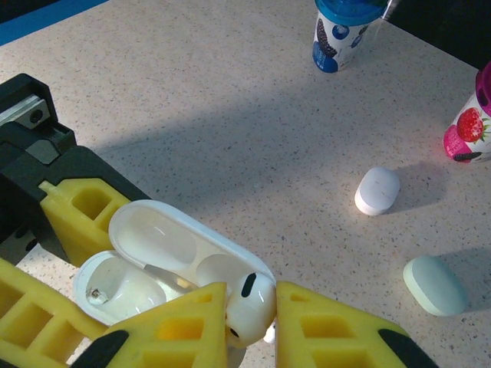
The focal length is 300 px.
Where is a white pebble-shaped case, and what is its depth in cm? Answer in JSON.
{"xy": [377, 190], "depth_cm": 33.5}
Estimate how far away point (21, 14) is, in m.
0.529
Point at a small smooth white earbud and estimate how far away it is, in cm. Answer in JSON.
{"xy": [253, 295], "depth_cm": 8.6}
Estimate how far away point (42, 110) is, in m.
0.119
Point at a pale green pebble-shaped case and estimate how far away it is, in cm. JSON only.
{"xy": [435, 285], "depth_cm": 28.6}
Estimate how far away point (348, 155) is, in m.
0.391
